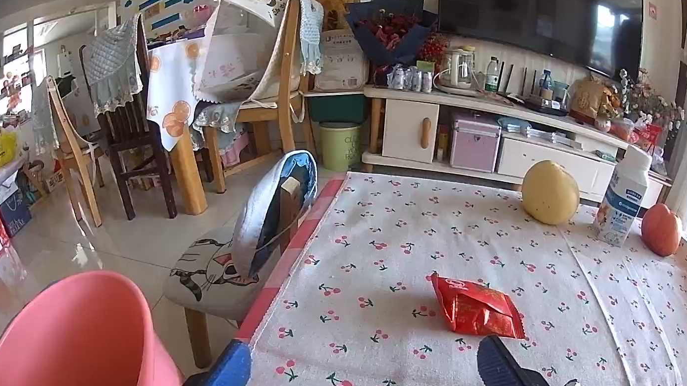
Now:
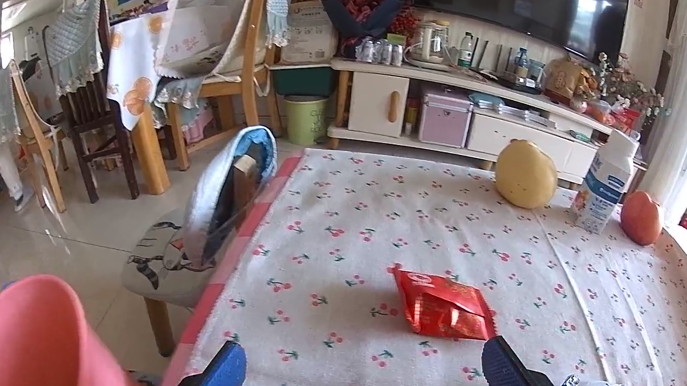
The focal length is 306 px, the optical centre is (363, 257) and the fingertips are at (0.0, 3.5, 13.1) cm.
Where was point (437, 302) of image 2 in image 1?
[471, 304]
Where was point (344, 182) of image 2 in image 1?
[385, 202]
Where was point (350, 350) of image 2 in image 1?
[394, 345]
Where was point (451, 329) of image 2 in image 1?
[483, 327]
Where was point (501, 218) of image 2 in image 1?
[528, 234]
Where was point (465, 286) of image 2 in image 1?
[495, 291]
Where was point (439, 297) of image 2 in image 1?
[473, 298]
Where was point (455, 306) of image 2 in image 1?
[487, 307]
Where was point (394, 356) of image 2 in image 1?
[433, 350]
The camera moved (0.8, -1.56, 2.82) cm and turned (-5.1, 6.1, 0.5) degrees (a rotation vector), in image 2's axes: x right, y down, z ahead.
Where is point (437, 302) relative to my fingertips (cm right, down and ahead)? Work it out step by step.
In image 1: (471, 304)
Lens distortion: small
Without the rotation = (471, 304) rotated by (5.1, -6.1, -0.5) degrees = (435, 275)
Disparity in y = 275 − 302 = -27 px
Pixels from centre = 275 − 257 = 18 px
Depth = (focal length × move down − pixels from centre × move ahead) ÷ disparity = (306 × (-1.56) − 18 × 2.82) ÷ (-27) = (-477.36 − 50.76) ÷ (-27) = -528.12 ÷ (-27) = 19.6 cm
Right of the camera ≈ 4.9 cm
Down from the camera ≈ 3.0 cm
Offset = (right, down, depth) − fingertips = (4.9, 3.0, 19.6) − (0.0, 3.5, 13.1) = (4.9, -0.5, 6.5) cm
Between the fingers? no
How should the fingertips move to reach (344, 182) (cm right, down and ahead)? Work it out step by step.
In image 1: (385, 202)
Lens distortion: small
Without the rotation = (385, 202) rotated by (5.1, -6.1, -0.5) degrees = (352, 173)
Disparity in y = 173 − 182 = -9 px, too small to triangulate
Depth by eye ≈ 33.8 cm
Right of the camera ≈ -2.1 cm
Down from the camera ≈ -8.5 cm
Offset = (right, down, depth) − fingertips = (-2.1, -8.5, 33.8) − (0.0, 3.5, 13.1) = (-2.1, -12.0, 20.7) cm
Between the fingers? no
